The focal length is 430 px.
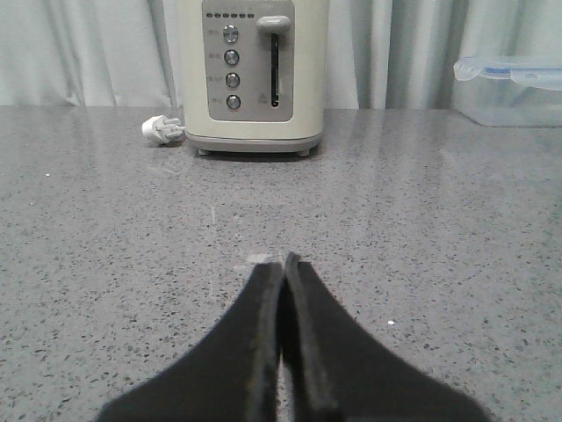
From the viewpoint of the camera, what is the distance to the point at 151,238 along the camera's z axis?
1.001 ft

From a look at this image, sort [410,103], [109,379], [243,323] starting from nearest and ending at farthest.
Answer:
[243,323]
[109,379]
[410,103]

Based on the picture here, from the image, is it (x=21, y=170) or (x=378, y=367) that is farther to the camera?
(x=21, y=170)

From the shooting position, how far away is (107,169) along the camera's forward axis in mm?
431

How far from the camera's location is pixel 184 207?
1.151 feet

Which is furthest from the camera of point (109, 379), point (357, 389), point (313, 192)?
point (313, 192)

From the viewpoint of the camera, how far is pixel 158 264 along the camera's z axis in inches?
10.88

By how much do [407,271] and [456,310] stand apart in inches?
1.59

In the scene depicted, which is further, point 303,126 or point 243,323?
point 303,126

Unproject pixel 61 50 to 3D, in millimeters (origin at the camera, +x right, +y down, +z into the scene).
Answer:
(-332, -212, 654)

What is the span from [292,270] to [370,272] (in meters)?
0.167

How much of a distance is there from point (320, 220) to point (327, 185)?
70 mm

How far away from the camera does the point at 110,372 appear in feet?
0.645

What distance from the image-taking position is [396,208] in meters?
0.351

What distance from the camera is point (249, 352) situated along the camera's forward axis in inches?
2.92

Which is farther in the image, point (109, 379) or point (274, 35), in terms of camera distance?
point (274, 35)

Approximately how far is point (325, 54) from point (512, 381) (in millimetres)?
325

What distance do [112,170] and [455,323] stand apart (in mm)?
339

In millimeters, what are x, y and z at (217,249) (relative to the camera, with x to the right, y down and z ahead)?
(-44, 39, 293)

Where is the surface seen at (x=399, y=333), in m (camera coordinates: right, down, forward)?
(0.060, 0.072, 0.220)

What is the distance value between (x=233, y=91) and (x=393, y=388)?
1.242 ft

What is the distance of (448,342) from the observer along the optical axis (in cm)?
21.4

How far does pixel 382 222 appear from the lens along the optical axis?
329mm
